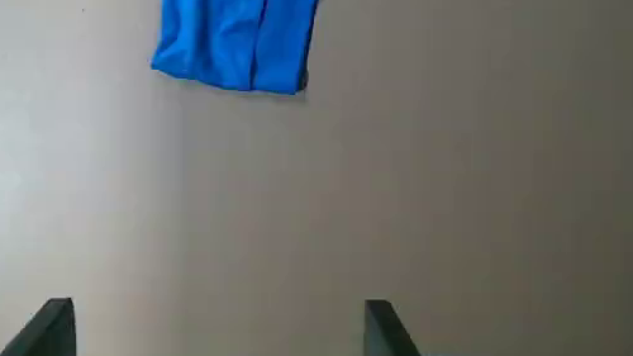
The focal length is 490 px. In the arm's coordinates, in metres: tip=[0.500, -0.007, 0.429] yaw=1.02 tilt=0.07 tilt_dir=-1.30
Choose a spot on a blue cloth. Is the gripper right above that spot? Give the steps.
Blue cloth: pixel (238, 10)
Going straight down, the gripper lands at: (261, 118)
Gap right in the image ≈ -0.025 m
Gap up in the image ≈ 0.123 m
Image right, in the arm's axes = (cos(yaw), sin(yaw)) = (cos(1.02), sin(1.02)) = (0.523, 0.852)
Image up, in the arm's axes = (-sin(yaw), cos(yaw)) = (-0.852, 0.523)
Move = gap right × image right + gap up × image up = -0.025 × (0.523, 0.852) + 0.123 × (-0.852, 0.523) = (-0.118, 0.043) m
New position = tip + move = (0.500, -0.007) + (-0.118, 0.043) = (0.382, 0.036) m
Distance to move = √((-0.118)² + 0.043²) = 0.126 m
Lined up (within 0.02 m)? 0.126 ≥ 0.02, so no
